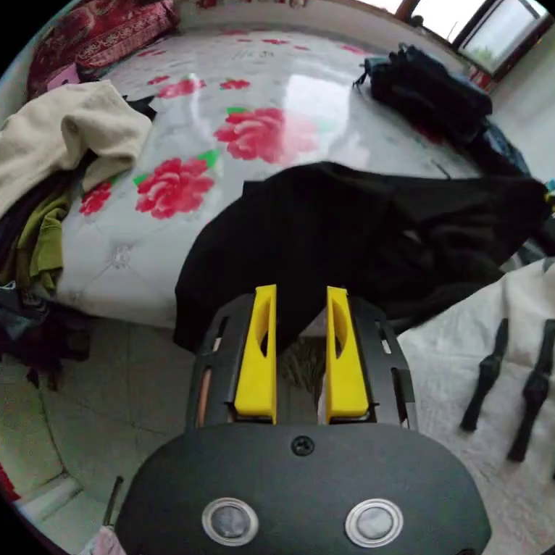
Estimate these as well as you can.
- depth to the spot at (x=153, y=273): 239 millimeters
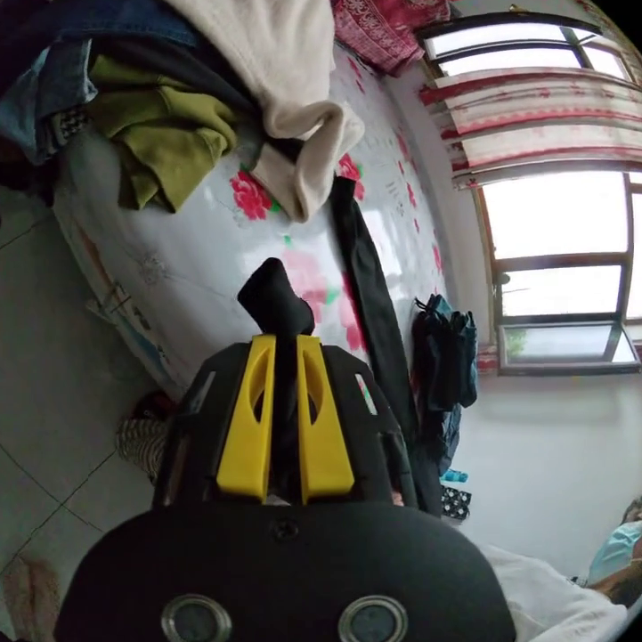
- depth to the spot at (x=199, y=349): 281 millimeters
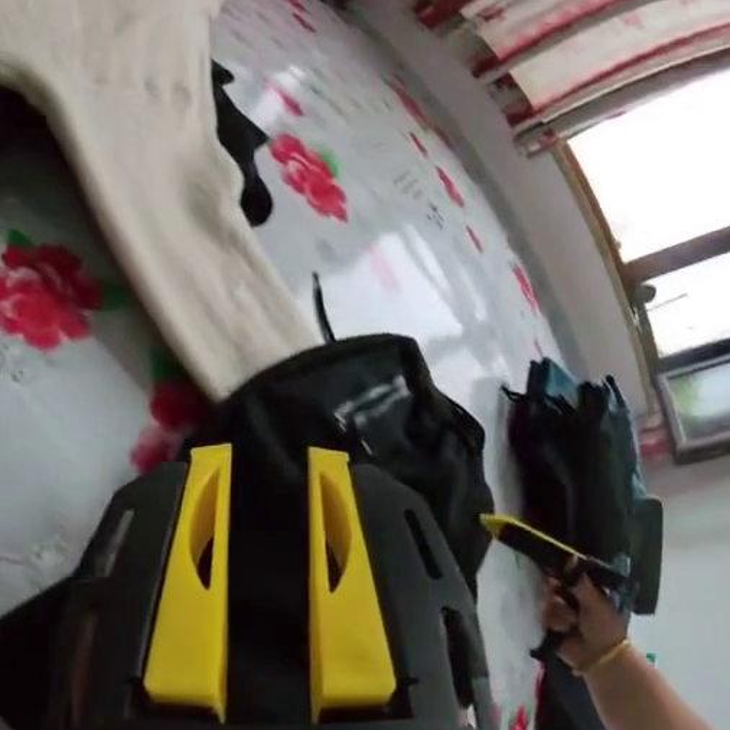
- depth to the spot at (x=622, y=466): 723 millimeters
